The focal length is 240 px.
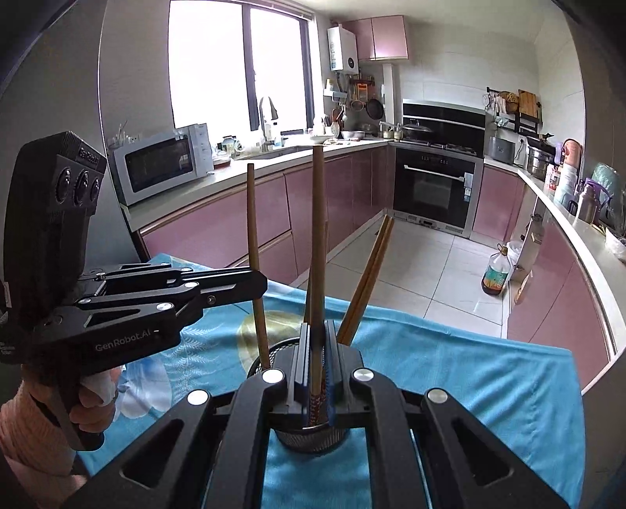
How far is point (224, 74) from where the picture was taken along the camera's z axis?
1.189 metres

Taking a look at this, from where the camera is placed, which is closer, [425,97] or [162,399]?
[162,399]

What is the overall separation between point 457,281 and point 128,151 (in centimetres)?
201.7

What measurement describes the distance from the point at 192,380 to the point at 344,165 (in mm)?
1565

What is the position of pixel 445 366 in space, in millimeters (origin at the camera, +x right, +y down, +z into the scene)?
(172, 125, 264)

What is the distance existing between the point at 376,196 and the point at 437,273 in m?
0.932

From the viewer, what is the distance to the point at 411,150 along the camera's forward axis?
188.7 cm

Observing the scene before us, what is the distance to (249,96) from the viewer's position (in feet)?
4.715

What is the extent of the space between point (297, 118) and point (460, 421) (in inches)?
97.20

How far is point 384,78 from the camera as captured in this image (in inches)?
77.01

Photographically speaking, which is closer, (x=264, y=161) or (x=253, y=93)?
(x=264, y=161)

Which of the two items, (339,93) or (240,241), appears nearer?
(240,241)

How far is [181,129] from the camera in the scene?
0.736 metres

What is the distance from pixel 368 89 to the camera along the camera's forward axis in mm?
2086

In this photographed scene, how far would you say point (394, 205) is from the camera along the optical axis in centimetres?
229.9

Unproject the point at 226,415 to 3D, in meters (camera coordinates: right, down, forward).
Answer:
(-0.029, 0.048, 0.065)

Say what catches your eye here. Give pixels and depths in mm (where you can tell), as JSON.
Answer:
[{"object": "oil bottle", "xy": [496, 274], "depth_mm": 1260}, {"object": "black mesh holder", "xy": [309, 439]}, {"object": "microwave", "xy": [164, 168], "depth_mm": 780}, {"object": "blue floral cloth", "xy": [470, 372], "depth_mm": 248}]

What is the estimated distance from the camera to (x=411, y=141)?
1.939 metres
